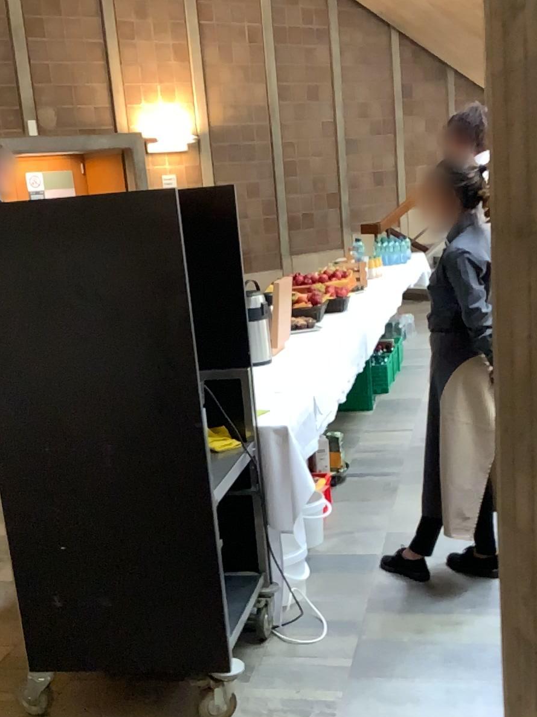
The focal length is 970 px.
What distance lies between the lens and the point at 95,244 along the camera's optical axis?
2.55 m

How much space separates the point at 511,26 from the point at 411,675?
6.31ft

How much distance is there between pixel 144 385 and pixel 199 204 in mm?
503

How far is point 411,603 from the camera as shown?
3463mm

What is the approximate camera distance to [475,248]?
3.24 metres

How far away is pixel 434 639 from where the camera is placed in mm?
3178

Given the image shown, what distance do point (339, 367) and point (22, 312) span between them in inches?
75.5

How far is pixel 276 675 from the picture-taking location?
3.01 meters

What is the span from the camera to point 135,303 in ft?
8.42

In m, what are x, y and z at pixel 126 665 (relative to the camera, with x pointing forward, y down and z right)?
(2.80, 0.90, -0.42)

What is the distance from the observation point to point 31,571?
9.17 feet

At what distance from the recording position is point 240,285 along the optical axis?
10.1 ft

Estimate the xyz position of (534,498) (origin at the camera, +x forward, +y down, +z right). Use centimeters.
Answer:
(207, 30, 58)

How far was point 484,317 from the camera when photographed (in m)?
3.28

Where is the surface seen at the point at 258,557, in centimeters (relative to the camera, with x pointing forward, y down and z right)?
(330, 68, -4)
